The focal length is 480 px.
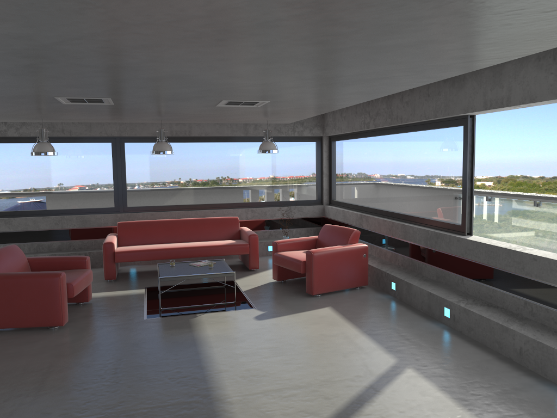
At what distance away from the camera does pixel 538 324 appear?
15.5ft

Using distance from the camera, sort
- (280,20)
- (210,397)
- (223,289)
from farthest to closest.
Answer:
(223,289), (210,397), (280,20)

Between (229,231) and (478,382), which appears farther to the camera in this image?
(229,231)

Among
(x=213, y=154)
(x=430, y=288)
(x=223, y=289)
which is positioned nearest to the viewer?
(x=430, y=288)

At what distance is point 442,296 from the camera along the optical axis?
573 centimetres

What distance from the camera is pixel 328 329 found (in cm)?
554

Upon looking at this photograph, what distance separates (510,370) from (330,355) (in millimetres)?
1650

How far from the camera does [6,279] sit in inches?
219

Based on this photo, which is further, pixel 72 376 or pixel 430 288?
pixel 430 288

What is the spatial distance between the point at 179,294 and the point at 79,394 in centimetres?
311

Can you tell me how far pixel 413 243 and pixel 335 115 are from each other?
12.0 feet

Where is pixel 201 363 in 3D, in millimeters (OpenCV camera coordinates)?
(-741, 1490, 4645)

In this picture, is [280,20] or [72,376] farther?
[72,376]

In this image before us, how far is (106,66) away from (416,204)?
16.6 ft

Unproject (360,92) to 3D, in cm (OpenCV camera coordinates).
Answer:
(87, -123, 513)

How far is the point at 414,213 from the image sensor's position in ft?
24.0

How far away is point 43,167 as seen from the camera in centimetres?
912

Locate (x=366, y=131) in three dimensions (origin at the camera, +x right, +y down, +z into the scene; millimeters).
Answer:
(1574, -1381, 8592)

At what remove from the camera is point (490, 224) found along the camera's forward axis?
8983 millimetres

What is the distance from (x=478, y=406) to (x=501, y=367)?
86cm

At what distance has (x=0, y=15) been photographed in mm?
2310

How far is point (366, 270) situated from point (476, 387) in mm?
3251

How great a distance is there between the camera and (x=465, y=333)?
5.30m
